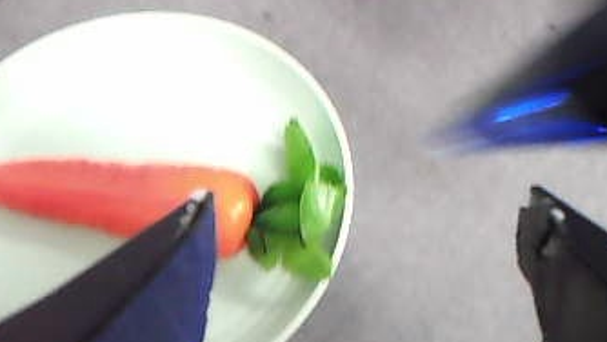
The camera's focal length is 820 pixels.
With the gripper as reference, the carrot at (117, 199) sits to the left.
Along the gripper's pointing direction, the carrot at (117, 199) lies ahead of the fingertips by 20.7 centimeters.
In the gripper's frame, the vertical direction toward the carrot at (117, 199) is down.
